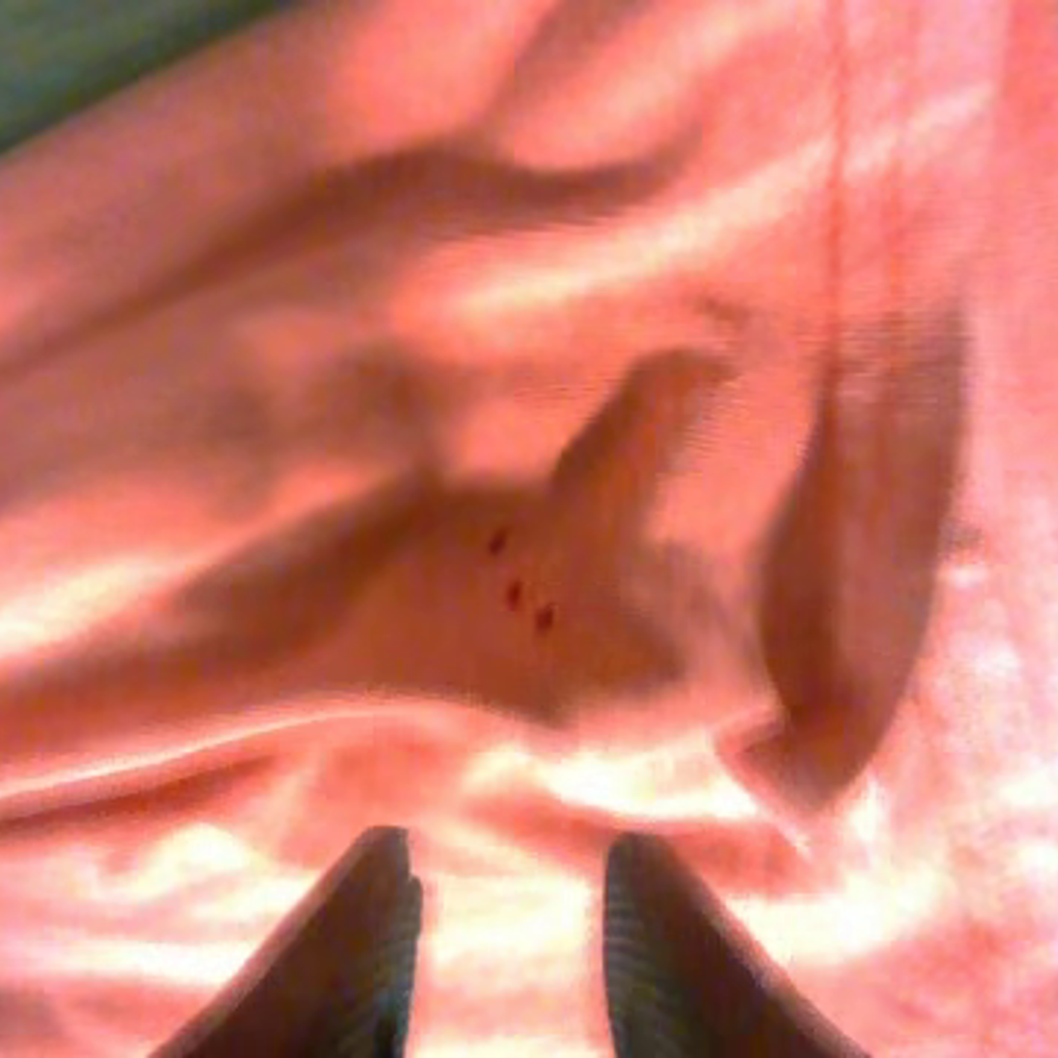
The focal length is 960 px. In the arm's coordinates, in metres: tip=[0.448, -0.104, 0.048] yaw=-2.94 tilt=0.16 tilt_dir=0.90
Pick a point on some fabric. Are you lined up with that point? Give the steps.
Fabric: pixel (427, 451)
Spot straight below the gripper: (541, 650)
Offset right in the picture ~ -0.017 m
Offset up in the picture ~ 0.024 m
Picture right, in the arm's axes = (cos(yaw), sin(yaw)) = (cos(-2.94), sin(-2.94)) = (-0.980, -0.200)
Picture up, in the arm's axes = (-sin(yaw), cos(yaw)) = (0.200, -0.980)
Move = offset right * picture right + offset up * picture up = -0.017 * (-0.980, -0.200) + 0.024 * (0.200, -0.980) = (0.021, -0.020) m
New position = tip + move = (0.448, -0.104) + (0.021, -0.020) = (0.469, -0.124) m
Distance to move = sqrt(0.021**2 + (-0.020)**2) = 0.029 m
Lined up (within 0.02 m)? 0.029 >= 0.02, so no
